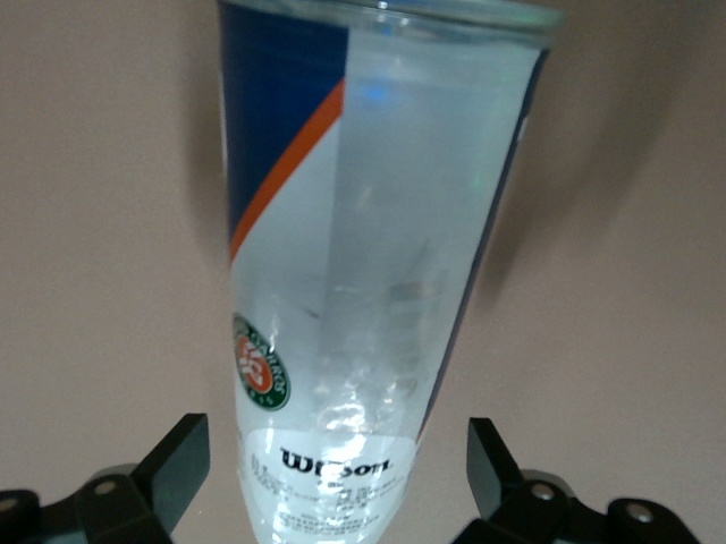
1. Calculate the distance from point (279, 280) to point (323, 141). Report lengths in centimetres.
3.6 cm.
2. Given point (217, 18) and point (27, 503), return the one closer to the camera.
Point (27, 503).
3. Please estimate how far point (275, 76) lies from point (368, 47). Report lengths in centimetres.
1.9 cm.
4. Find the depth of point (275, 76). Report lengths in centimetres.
8.0 cm.
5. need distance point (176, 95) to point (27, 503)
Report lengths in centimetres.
12.2 cm.
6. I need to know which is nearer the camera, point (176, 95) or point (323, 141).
Point (323, 141).
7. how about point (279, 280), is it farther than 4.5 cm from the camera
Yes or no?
Yes.
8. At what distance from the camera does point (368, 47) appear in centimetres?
7.2 cm.
